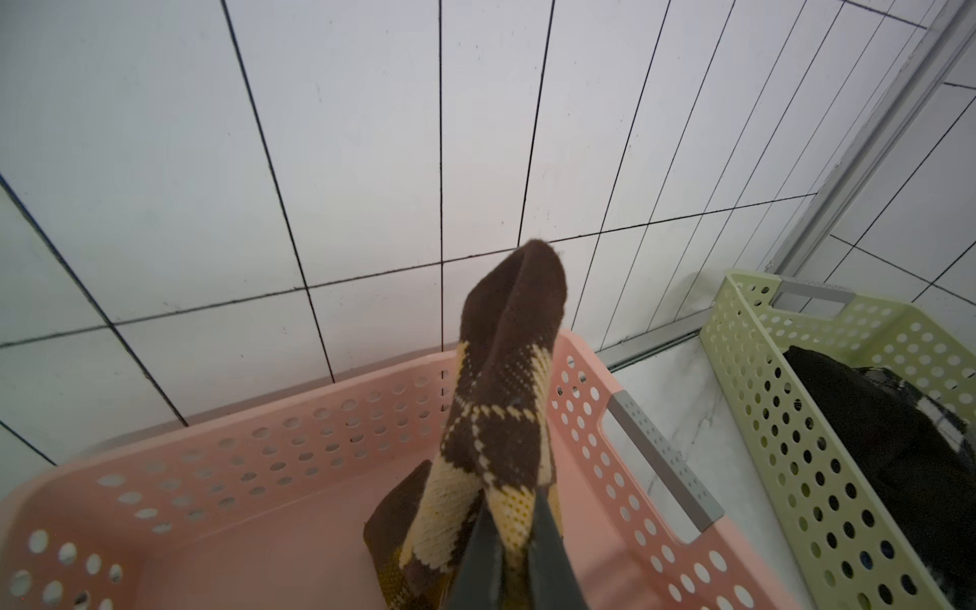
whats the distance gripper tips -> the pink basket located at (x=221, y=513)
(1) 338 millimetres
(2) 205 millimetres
(2) 205 millimetres
